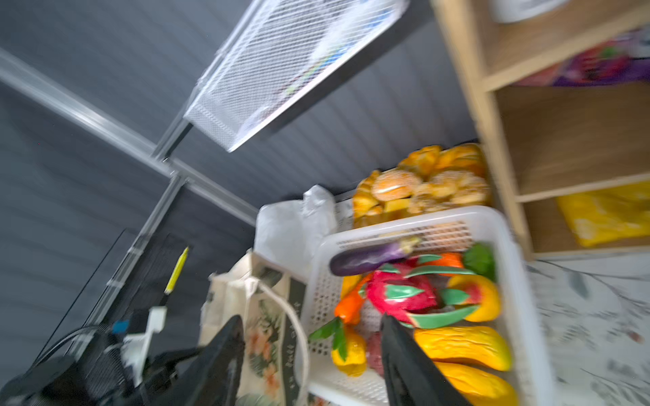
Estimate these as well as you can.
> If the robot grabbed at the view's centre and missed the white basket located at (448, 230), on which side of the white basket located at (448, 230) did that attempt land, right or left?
left
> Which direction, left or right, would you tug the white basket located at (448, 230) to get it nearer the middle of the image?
left
